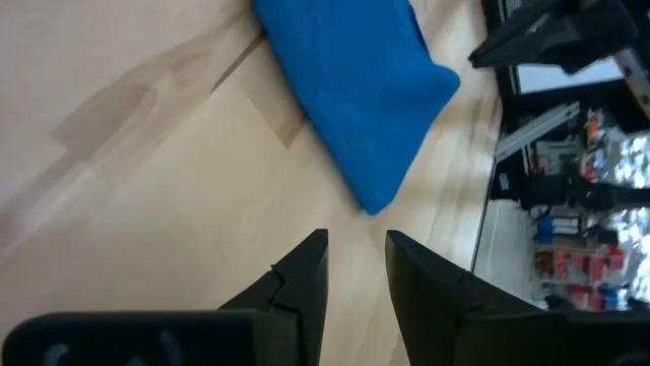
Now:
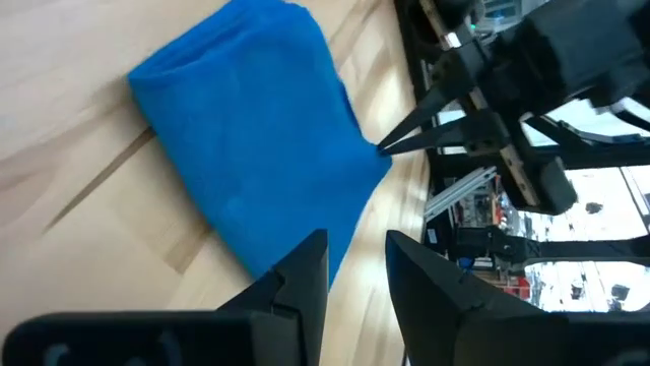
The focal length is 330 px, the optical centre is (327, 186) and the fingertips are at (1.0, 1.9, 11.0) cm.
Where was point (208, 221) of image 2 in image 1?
[305, 112]
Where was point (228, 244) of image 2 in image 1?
[319, 134]
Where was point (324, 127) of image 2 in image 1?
[394, 46]
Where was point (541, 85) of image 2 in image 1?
out of view
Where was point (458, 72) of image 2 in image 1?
out of view
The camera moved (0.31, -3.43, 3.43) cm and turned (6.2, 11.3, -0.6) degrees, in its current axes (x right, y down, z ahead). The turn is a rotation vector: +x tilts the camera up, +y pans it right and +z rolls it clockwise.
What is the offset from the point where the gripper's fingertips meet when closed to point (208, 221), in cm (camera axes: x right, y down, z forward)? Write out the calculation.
Match in image 1: (305, 112)
Lens distortion: small
With the camera's turn undone = (305, 112) rotated by (-6.2, -11.3, 0.6) degrees = (239, 146)
Parallax in y = 146 − 221 = -75 px
Pixels from centre = 146 − 186 = -40 px
Depth = (focal length × move down − pixels from centre × move ahead) ÷ parallax = (330 × (-3.43) − (-40) × 3.43) ÷ (-75) = (-1131.9 − (-137.2)) ÷ (-75) = -994.7 ÷ (-75) = 13.3 cm
Right of the camera = (x − centre x) × depth ÷ focal length = (208 − 327) × 13.3 ÷ 330 = -4.8 cm
Down from the camera = (y − centre y) × depth ÷ focal length = (221 − 186) × 13.3 ÷ 330 = 1.4 cm
Offset = (right, down, depth) − fingertips = (-4.8, 1.4, 13.3) − (1.0, 1.9, 11.0) = (-5.8, -0.5, 2.3) cm
Would closing now pinch that exact spot? no
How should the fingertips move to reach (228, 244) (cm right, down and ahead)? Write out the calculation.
Match in image 1: (319, 134)
Lens distortion: small
With the camera's turn undone = (319, 134) rotated by (-6.2, -11.3, 0.6) degrees = (253, 169)
Parallax in y = 169 − 244 = -75 px
Pixels from centre = 169 − 186 = -17 px
Depth = (focal length × move down − pixels from centre × move ahead) ÷ parallax = (330 × (-3.43) − (-17) × 3.43) ÷ (-75) = (-1131.9 − (-58.31)) ÷ (-75) = -1073.59 ÷ (-75) = 14.3 cm
Right of the camera = (x − centre x) × depth ÷ focal length = (228 − 327) × 14.3 ÷ 330 = -4.3 cm
Down from the camera = (y − centre y) × depth ÷ focal length = (244 − 186) × 14.3 ÷ 330 = 2.5 cm
Offset = (right, down, depth) − fingertips = (-4.3, 2.5, 14.3) − (1.0, 1.9, 11.0) = (-5.3, 0.6, 3.3) cm
Would closing now pinch that exact spot? no
